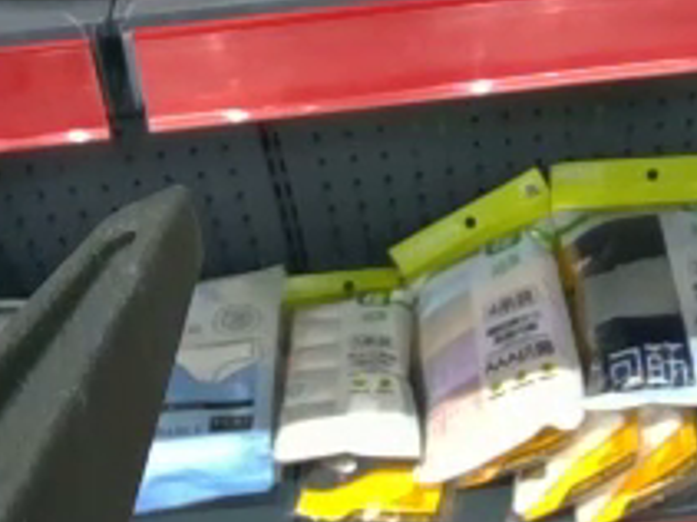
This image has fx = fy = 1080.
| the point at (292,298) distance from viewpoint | 844 millimetres |
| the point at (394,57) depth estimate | 429 millimetres |
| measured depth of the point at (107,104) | 448 millimetres |
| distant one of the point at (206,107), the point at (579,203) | The point at (579,203) |
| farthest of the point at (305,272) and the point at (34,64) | The point at (305,272) |
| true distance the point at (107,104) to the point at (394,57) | 114 millimetres |
